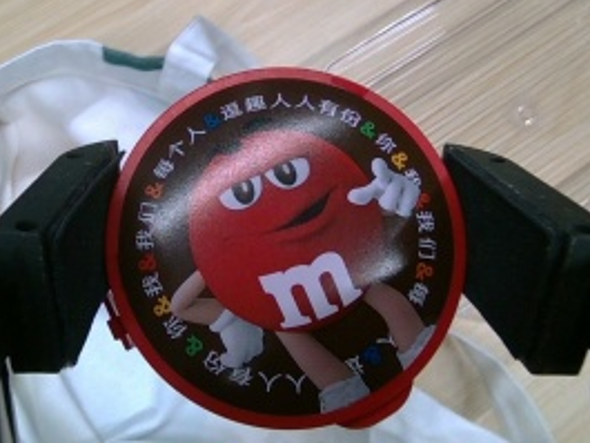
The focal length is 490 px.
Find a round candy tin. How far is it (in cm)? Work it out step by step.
Position in the image: (283, 237)
Edges: (107, 248), (464, 248)
Span in pixels = 464 − 107 = 357 px
Actual span ≈ 5.7 cm
Depth = focal length × actual span / span in pixels = 490 × 5.7 / 357 = 7.8 cm
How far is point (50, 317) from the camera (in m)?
0.066
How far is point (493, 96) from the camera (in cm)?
32.4
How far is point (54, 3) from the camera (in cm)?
34.7
